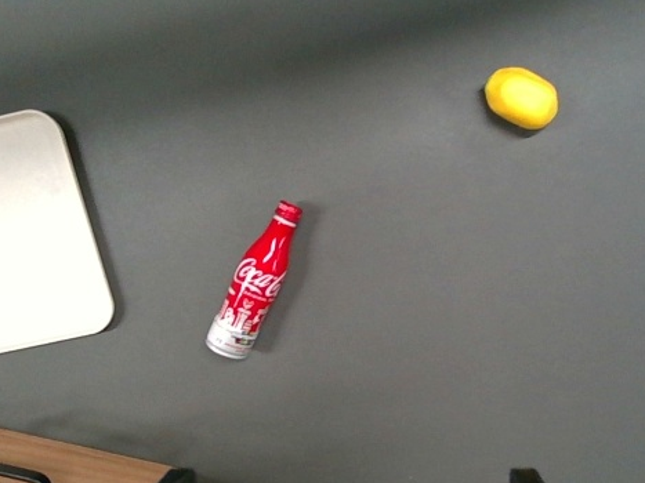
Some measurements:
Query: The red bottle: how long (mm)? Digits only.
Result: 192
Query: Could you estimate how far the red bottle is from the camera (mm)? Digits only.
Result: 601
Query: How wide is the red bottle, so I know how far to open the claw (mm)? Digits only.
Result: 53
